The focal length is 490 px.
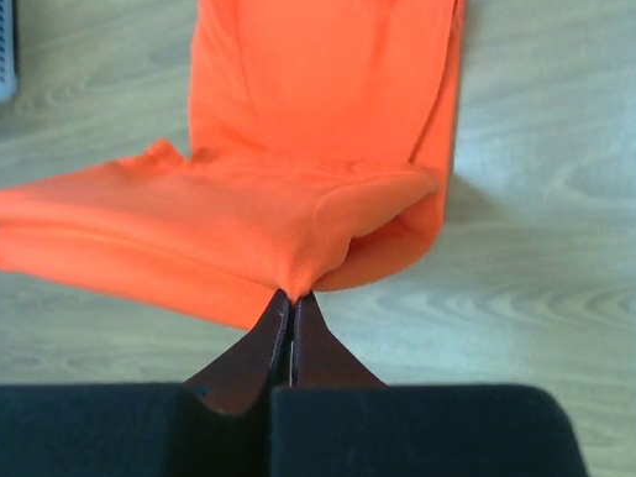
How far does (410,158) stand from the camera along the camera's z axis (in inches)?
11.96

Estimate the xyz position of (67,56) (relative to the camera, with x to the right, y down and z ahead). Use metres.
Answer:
(-0.254, -0.185, 0.484)

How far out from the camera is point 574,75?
26.2cm

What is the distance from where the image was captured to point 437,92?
291 millimetres

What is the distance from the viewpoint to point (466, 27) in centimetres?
28.9

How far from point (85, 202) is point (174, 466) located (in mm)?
209

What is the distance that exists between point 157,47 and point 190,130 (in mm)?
98

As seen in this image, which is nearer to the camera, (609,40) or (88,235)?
(88,235)

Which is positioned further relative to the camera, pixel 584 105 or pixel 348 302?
pixel 348 302

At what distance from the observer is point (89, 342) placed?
49.8 centimetres

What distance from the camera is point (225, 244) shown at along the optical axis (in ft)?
0.577

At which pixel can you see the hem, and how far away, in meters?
(298, 272), 0.145 meters

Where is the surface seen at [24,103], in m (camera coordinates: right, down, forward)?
(-0.326, -0.150, 0.530)

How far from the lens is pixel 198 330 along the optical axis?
417 mm

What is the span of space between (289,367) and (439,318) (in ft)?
0.767

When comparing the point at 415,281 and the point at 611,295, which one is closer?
the point at 611,295

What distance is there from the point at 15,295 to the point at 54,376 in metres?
0.111

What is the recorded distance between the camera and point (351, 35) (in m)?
0.315
